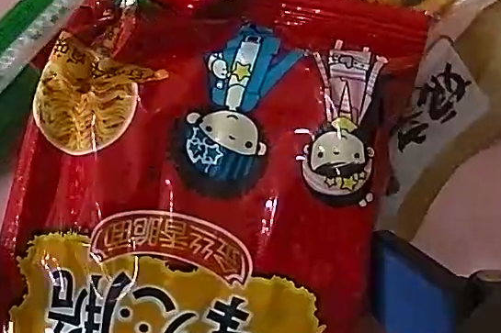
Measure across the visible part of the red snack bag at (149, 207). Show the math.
True size ≈ 7.3 cm
Endpoints: (13, 179), (371, 254)
Size in pixels = √((371 − 13)² + (254 − 179)²) = 366 px
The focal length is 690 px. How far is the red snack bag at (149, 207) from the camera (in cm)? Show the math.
Distance from the camera = focal length × true size / size in pixels = 690 × 7.3 / 366 = 13.8 cm
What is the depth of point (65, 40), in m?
0.14
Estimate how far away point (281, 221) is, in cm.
13.0
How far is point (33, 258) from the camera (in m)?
0.13
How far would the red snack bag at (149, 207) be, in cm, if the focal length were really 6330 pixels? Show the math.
Distance from the camera = focal length × true size / size in pixels = 6330 × 7.3 / 366 = 126.3 cm
